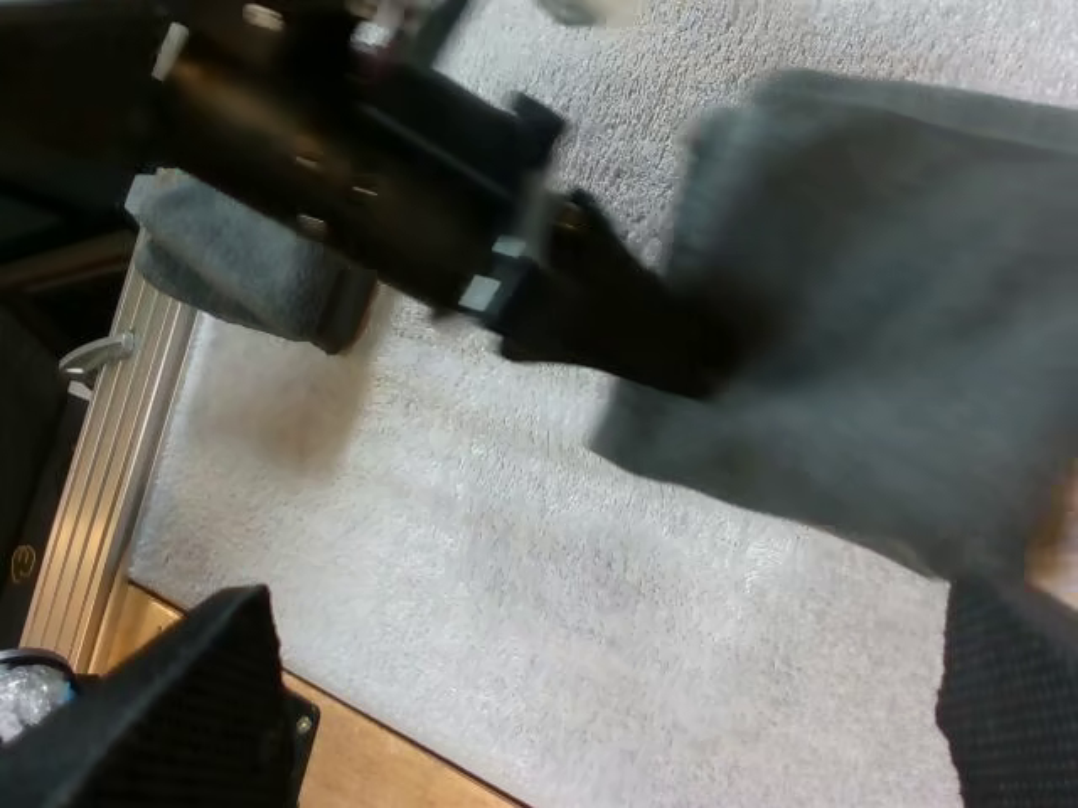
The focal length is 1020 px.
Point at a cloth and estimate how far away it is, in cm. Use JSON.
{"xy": [878, 236], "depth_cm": 35.9}
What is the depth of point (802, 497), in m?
0.365
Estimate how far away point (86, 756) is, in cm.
7.3
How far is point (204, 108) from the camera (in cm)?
26.8
